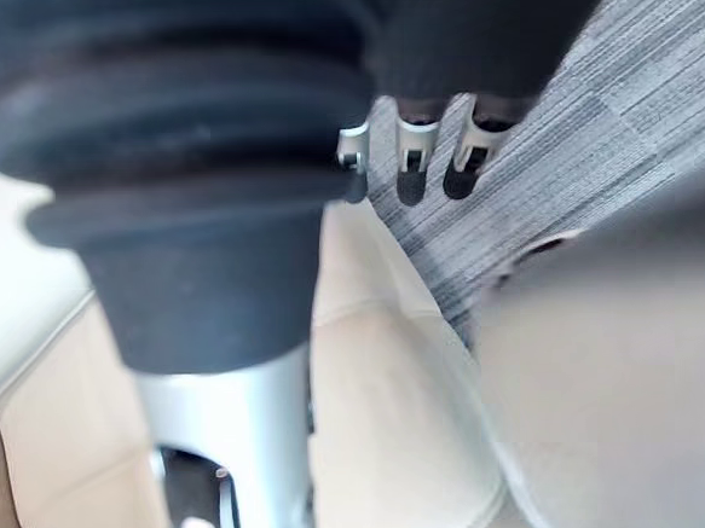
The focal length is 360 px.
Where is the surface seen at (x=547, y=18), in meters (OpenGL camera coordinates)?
(0.032, 0.041, -0.062)

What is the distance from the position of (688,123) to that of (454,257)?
1.173ft

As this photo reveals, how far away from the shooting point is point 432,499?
0.832 ft

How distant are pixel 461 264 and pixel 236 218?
58.9 cm

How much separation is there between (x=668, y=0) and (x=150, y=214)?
0.776m

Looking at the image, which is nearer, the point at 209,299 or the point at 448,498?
the point at 209,299

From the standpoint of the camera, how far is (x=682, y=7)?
514 mm

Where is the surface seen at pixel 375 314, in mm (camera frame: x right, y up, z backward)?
(22, -48, -343)

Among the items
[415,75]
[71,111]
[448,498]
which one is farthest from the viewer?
[448,498]

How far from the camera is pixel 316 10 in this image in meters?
0.041

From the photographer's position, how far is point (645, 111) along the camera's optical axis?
517 mm

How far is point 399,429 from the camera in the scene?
0.273 metres

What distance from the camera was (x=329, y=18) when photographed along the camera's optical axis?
0.139 feet

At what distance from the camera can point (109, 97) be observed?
35 millimetres

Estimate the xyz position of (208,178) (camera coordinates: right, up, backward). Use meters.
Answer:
(-0.015, 0.009, -0.038)

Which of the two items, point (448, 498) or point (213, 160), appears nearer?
point (213, 160)

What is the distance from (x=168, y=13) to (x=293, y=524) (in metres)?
0.065

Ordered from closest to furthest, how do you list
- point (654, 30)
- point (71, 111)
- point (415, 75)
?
point (71, 111), point (415, 75), point (654, 30)

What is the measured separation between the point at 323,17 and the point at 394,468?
27.8cm

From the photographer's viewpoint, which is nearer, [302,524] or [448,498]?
[302,524]

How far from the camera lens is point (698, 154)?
0.483 metres

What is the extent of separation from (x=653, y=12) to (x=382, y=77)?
716 mm

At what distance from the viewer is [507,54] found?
0.067m
